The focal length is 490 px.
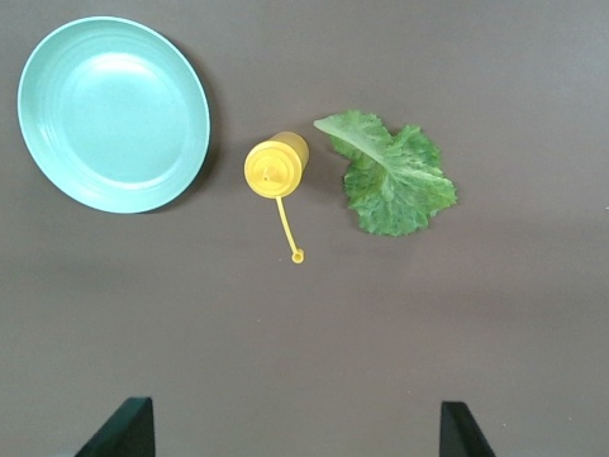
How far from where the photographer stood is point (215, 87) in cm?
52.9

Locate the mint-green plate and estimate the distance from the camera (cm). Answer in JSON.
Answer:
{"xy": [114, 114], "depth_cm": 53.9}

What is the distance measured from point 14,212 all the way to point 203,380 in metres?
0.298

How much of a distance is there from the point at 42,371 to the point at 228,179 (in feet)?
1.157

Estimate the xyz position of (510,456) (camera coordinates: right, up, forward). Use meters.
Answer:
(0.274, -0.303, 0.628)

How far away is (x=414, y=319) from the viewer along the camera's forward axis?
58.5 centimetres

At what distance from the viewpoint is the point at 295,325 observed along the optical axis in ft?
1.958

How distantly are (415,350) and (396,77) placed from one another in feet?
1.057

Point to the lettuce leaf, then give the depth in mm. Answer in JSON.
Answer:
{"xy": [393, 171], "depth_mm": 520}

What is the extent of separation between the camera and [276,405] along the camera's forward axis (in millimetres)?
629

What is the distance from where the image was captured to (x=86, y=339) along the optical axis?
2.034ft

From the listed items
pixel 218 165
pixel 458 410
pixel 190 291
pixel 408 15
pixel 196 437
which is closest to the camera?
pixel 458 410

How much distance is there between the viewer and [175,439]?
0.652 m

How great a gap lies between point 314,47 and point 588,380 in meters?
0.520

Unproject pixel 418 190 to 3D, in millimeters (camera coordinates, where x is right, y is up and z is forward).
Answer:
(124, 41, 528)

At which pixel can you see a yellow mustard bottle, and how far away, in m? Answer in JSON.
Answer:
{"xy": [275, 166], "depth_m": 0.394}

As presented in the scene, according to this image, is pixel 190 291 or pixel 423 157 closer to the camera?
pixel 423 157

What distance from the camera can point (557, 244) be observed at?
1.799 ft

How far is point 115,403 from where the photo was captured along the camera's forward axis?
2.106 ft

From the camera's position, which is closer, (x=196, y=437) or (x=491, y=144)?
(x=491, y=144)
